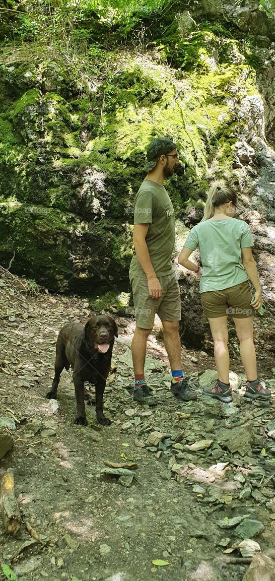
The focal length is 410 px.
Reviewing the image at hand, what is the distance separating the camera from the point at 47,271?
676 cm

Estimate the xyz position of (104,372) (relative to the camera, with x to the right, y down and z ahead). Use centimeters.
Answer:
(-31, 76, 384)

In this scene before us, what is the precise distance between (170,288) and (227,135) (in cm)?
450

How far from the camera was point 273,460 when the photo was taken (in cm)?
321

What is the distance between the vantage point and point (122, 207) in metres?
6.65

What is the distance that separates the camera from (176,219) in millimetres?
6668

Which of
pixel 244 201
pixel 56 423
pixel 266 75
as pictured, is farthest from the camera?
pixel 266 75

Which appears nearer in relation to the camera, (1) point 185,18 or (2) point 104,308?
(2) point 104,308

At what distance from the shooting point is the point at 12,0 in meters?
7.74

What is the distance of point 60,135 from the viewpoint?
687 centimetres

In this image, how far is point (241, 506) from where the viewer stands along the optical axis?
270cm

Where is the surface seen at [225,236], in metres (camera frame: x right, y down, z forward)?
(0.86, -0.53, 4.05)

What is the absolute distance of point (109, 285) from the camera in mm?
6788

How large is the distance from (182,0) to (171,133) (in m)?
3.70

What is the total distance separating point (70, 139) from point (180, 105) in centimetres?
213

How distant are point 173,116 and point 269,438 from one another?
570cm

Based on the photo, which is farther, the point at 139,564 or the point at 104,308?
the point at 104,308

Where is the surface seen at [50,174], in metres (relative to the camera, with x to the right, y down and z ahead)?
(-1.42, -1.90, 6.70)

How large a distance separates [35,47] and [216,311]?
6.21 metres

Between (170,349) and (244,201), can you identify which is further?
(244,201)

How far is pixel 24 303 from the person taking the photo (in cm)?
627

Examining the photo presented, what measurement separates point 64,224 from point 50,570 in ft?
17.0

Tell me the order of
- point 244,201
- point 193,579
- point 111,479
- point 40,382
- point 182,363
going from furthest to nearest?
point 244,201 > point 182,363 > point 40,382 > point 111,479 > point 193,579
